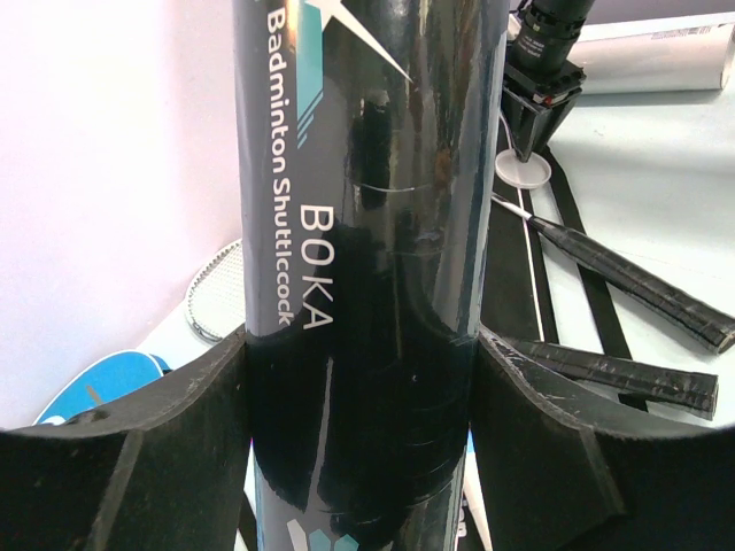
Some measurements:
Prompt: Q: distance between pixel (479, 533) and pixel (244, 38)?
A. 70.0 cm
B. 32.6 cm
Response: B

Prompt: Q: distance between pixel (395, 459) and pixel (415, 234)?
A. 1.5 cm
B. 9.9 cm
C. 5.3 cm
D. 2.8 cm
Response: C

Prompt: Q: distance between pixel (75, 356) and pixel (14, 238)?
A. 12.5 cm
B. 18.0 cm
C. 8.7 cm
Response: B

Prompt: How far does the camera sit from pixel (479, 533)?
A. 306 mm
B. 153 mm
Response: A

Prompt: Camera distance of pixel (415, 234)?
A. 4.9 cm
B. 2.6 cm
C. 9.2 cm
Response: C

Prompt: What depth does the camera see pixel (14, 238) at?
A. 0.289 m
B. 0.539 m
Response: B

